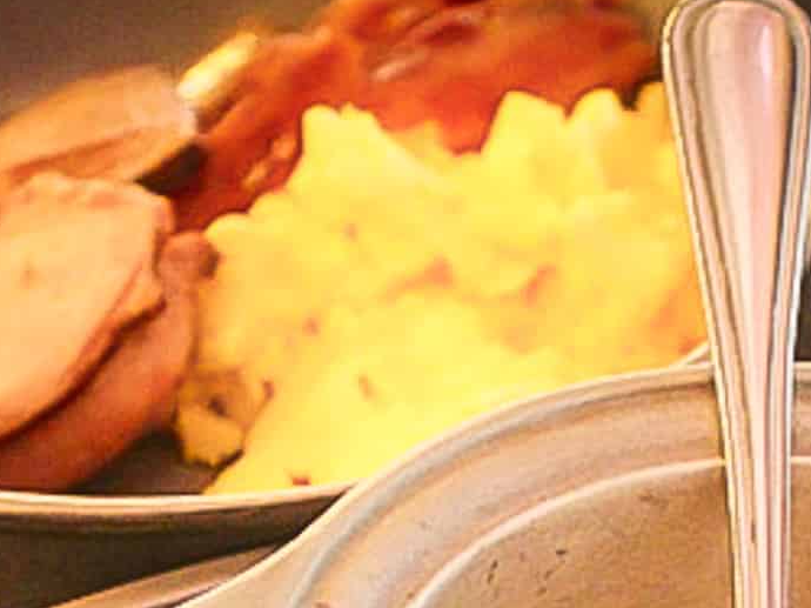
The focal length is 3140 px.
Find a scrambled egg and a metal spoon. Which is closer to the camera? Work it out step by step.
Scrambled egg: at (433, 287), depth ≈ 48.5 cm
Metal spoon: at (751, 342), depth ≈ 39.4 cm
Comparison: 39.4 < 48.5
Answer: metal spoon
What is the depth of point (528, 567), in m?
0.392
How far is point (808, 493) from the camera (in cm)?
40.2
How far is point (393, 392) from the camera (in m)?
0.464
